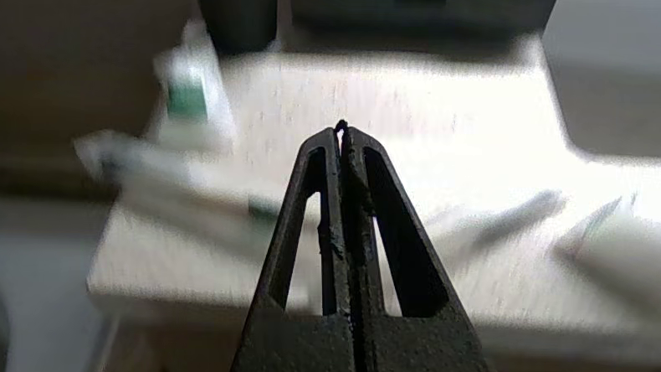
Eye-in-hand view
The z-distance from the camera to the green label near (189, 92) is 15.3 inches.
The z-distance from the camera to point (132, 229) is 14.0 inches.
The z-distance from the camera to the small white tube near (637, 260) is 12.6 inches.
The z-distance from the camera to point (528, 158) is 15.6 inches.
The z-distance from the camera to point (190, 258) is 13.5 inches.
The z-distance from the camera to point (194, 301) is 13.0 inches.
